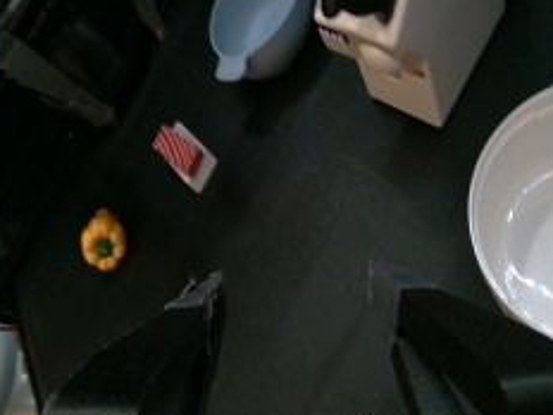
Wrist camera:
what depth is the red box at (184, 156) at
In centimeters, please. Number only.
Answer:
41.8
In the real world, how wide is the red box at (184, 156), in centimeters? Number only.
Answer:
4.0
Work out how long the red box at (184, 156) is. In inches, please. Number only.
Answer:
3.1
